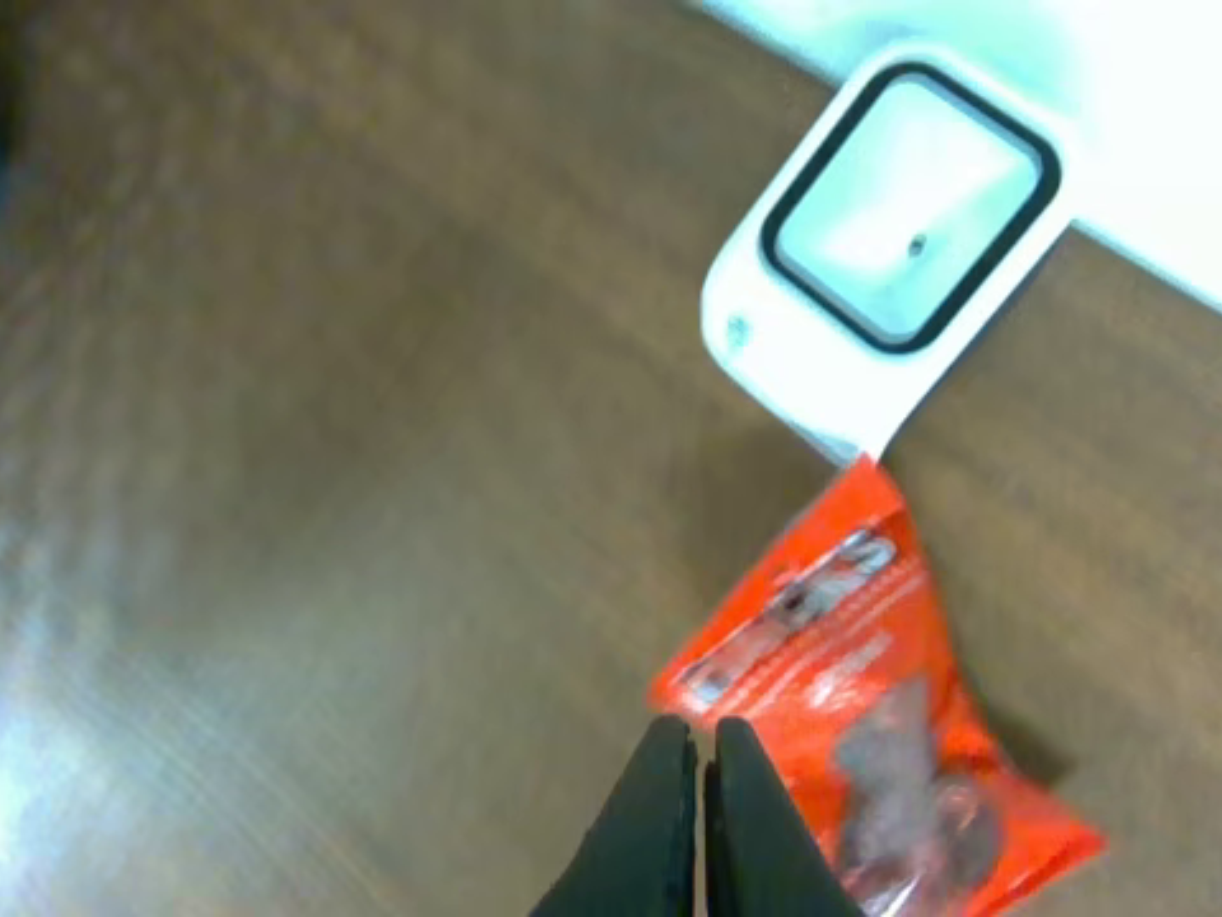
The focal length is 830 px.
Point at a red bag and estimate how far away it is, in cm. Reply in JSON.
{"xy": [818, 661], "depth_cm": 32.0}
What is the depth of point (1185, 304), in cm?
33.4
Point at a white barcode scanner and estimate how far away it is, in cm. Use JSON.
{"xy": [910, 215], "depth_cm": 27.8}
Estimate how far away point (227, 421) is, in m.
0.380
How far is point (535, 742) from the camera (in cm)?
32.3
